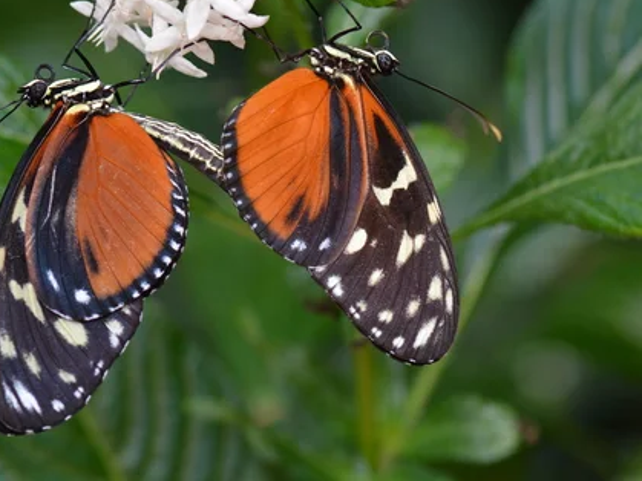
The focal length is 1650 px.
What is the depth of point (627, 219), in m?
0.173
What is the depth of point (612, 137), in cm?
17.9
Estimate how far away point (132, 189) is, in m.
0.184
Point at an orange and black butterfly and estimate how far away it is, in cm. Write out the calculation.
Position in the image: (71, 255)
Endpoints: (9, 432), (114, 86)
Apparent span = √((114 - 9)² + (432 - 86)²) = 362 px
Actual span ≈ 4.0 cm
Depth = focal length × actual span / apparent span = 1650 × 4.0 / 362 = 18.2 cm
